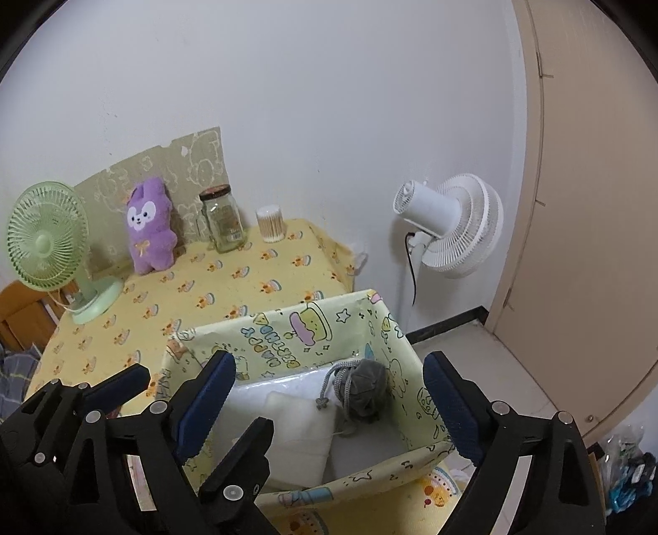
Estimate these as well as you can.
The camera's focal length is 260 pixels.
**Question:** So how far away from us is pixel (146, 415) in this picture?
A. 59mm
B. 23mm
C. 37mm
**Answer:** A

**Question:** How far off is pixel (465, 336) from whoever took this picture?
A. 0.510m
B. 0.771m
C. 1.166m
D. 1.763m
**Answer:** C

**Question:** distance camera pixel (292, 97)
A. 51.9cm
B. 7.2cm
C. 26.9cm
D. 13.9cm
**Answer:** A

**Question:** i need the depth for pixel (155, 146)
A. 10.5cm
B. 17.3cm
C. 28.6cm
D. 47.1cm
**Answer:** D

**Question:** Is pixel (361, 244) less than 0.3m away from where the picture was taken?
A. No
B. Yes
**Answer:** A

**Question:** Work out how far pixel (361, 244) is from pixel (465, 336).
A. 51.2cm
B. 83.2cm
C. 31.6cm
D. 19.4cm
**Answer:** B

